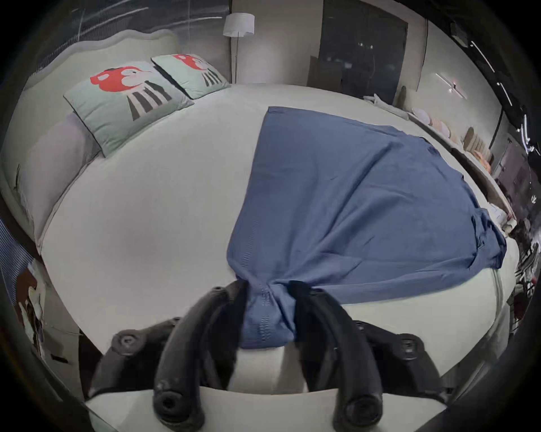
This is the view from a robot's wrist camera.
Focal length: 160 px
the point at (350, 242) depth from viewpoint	165 millimetres
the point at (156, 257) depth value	131 millimetres
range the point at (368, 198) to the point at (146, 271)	280 millimetres
